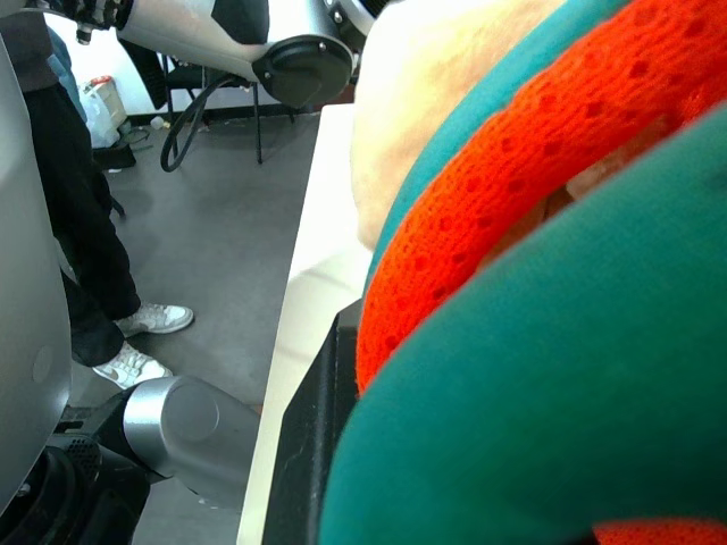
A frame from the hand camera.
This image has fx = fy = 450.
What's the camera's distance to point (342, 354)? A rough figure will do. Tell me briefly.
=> That's 6 centimeters.
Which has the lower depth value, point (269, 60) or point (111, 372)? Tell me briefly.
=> Point (269, 60).
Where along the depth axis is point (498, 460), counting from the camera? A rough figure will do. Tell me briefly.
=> Looks like 5 centimeters.
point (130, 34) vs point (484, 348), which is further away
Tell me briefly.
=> That would be point (130, 34).
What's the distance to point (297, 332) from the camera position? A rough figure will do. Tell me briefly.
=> Somewhere near 35 centimeters.
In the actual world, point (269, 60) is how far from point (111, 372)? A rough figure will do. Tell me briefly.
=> Best guess: 93 centimeters.
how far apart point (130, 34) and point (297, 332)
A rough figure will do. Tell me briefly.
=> About 23 centimeters, straight-line.
